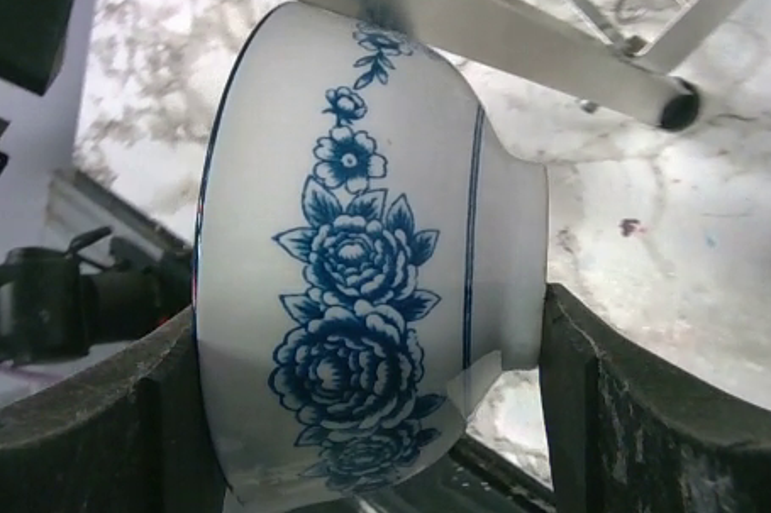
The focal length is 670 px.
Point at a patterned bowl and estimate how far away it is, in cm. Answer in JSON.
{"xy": [373, 231], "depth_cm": 11.1}
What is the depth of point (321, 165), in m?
0.11
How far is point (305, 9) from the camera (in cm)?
13.6
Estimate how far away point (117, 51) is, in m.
0.68
